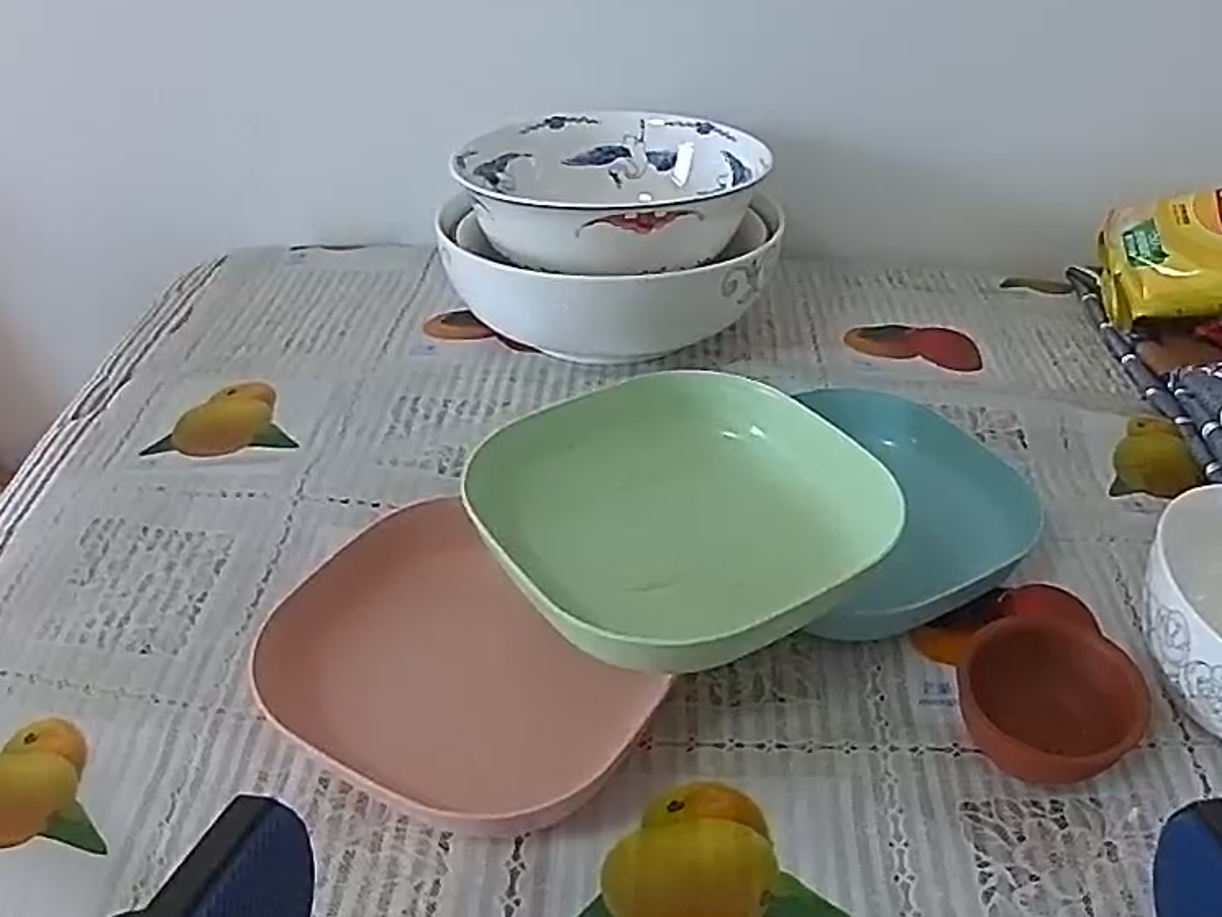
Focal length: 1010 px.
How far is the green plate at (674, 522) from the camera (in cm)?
38.0
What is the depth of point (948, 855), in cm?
31.2
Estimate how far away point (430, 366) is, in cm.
52.9
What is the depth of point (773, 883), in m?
0.301
